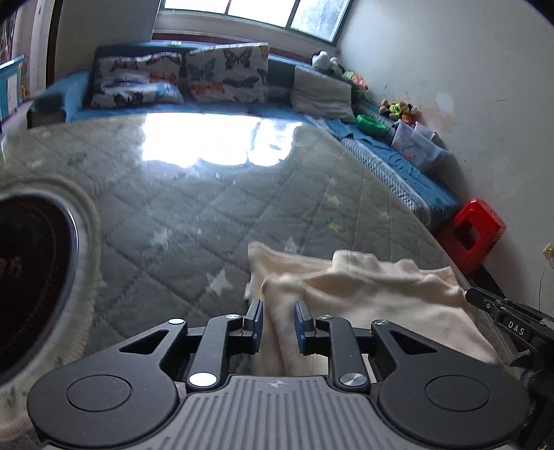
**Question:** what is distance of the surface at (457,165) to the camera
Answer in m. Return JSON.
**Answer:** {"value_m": 1.57}

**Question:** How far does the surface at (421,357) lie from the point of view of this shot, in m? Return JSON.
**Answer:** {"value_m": 0.07}

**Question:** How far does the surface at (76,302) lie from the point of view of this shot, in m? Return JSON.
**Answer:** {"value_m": 0.15}

